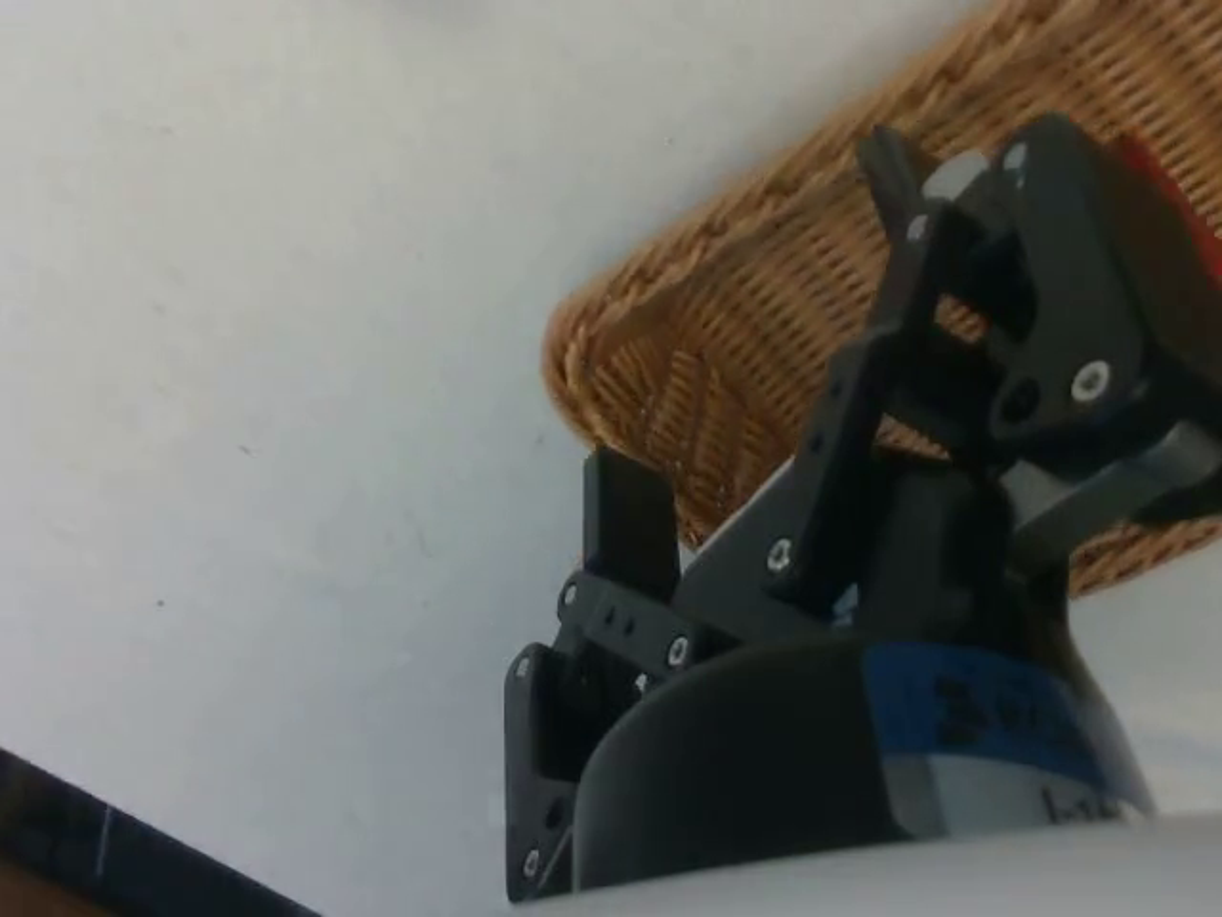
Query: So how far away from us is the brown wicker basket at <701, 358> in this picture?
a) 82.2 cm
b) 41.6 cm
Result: b)
